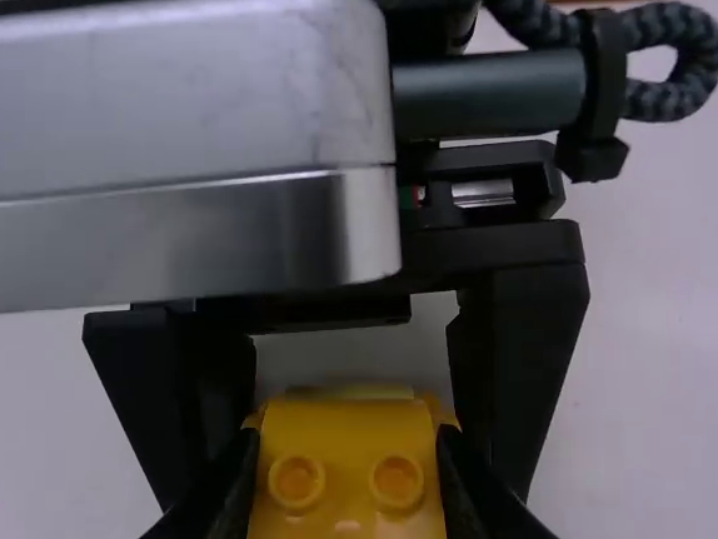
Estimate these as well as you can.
Looking at this photo, is pixel (89, 161) farther from the camera than pixel (173, 454)? (yes/no)
no
Which is at a greater distance from the camera, pixel (395, 450) or pixel (79, 448)?
pixel (79, 448)
What's the depth to pixel (593, 274)? I need it in meters. Just the number.
0.190
Pixel (399, 353) or pixel (129, 423), which one's closer?
pixel (129, 423)
What's the spatial distance between pixel (79, 448) and pixel (399, 353)? I need it in meters. Just the number.
0.106
how far pixel (89, 161) from pixel (129, 423)
I need it in meters. Just the number.
0.073
